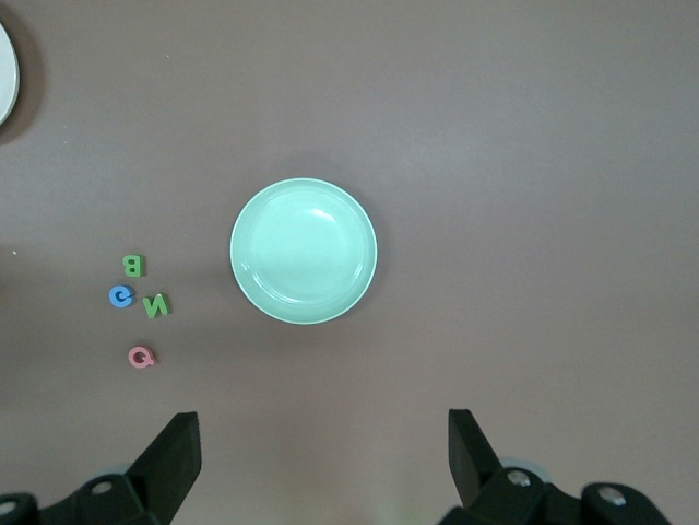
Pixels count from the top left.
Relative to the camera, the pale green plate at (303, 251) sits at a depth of 0.592m.
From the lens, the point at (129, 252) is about 0.599m away.
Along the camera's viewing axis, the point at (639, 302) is 0.601m out.
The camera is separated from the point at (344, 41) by 0.556m.
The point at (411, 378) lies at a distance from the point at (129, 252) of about 0.445m.
